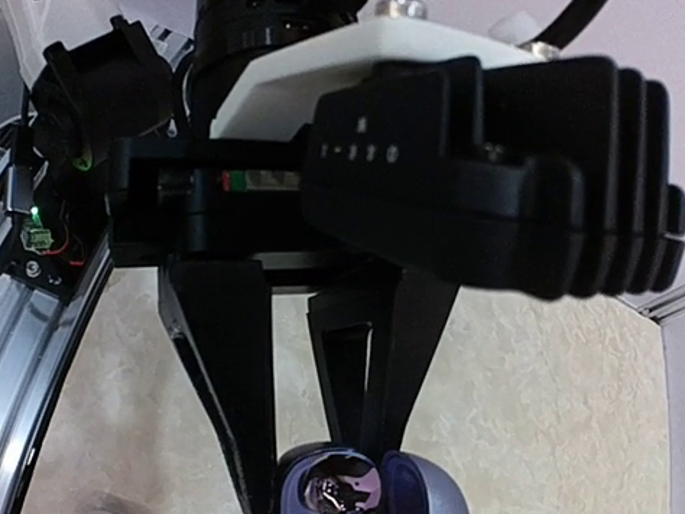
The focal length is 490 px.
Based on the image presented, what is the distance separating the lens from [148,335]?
1.112ft

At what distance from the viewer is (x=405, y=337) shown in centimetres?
12.2

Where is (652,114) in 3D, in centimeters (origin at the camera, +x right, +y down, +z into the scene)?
(3.2, -1.5, 4.3)

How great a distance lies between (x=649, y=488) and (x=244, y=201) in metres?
0.64

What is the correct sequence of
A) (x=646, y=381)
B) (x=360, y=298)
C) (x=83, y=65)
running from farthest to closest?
(x=646, y=381) > (x=83, y=65) > (x=360, y=298)

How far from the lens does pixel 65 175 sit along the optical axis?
29.7 centimetres

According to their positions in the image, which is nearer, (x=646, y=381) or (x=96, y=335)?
(x=96, y=335)

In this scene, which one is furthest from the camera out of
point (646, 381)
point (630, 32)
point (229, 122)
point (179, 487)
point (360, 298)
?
point (646, 381)

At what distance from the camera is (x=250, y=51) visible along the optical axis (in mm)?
130

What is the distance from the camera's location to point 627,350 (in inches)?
22.81

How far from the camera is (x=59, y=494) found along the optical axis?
0.26 m

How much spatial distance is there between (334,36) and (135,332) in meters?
0.32

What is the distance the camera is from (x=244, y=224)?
106mm

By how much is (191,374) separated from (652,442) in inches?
24.90

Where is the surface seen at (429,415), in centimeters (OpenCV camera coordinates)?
(7.6, 13.7, 40.9)

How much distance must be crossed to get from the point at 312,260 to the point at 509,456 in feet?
1.29

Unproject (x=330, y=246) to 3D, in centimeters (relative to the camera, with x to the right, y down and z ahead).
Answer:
(-0.3, -0.2, 11.4)

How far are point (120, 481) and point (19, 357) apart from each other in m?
0.11

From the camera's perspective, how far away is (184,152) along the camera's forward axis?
10.4 cm

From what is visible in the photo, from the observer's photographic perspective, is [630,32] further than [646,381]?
No

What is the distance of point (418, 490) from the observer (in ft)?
0.34

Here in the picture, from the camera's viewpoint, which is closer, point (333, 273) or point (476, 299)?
point (333, 273)
